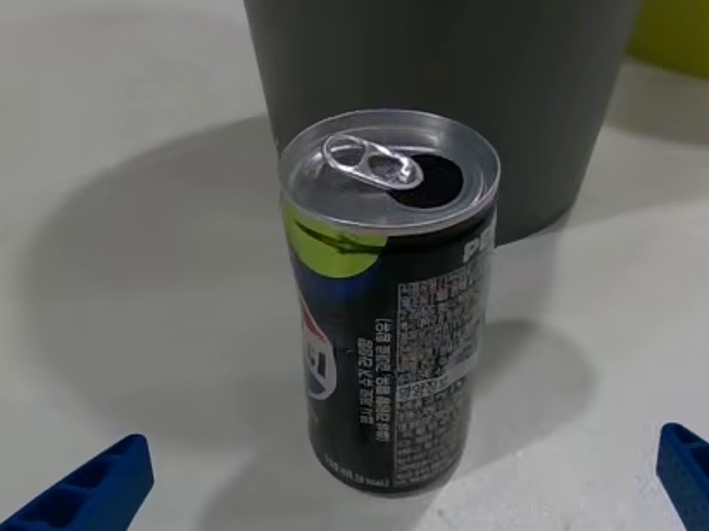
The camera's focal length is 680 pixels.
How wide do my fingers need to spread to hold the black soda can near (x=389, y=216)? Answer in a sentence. The black soda can near (x=389, y=216) has a width of 47 millimeters.
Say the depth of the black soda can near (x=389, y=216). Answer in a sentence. The photo places the black soda can near (x=389, y=216) at a depth of 149 millimeters.
